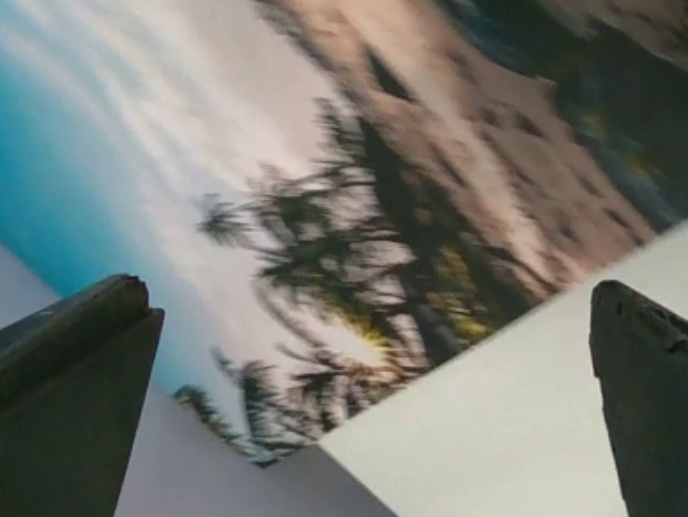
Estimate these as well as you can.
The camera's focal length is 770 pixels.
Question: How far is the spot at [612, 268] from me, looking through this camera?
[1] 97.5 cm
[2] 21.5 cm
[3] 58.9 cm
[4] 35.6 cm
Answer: [2] 21.5 cm

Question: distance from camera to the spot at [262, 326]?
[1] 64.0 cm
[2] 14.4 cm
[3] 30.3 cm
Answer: [3] 30.3 cm

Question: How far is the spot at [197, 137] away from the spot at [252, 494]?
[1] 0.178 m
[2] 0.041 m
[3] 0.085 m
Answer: [1] 0.178 m

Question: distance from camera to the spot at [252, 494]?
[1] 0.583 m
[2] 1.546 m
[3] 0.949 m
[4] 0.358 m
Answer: [4] 0.358 m

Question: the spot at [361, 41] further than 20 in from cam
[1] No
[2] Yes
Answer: [1] No

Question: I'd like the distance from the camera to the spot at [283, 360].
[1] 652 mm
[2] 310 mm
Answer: [2] 310 mm

